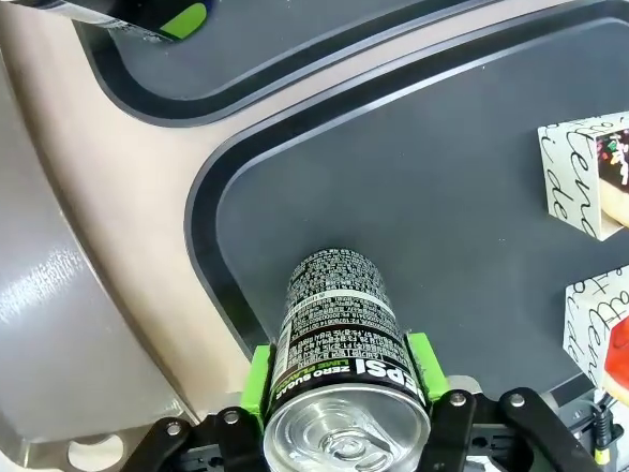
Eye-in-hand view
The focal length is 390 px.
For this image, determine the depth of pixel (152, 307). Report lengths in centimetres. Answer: 23.1 centimetres.
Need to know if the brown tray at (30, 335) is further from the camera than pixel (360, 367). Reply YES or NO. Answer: YES
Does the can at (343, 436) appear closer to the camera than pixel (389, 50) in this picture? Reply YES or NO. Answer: YES
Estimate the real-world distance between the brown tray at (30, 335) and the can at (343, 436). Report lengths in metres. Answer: Just about 0.270 metres.
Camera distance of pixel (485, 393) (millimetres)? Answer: That's 244 millimetres.
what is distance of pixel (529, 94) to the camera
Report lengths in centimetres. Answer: That's 18.3 centimetres.
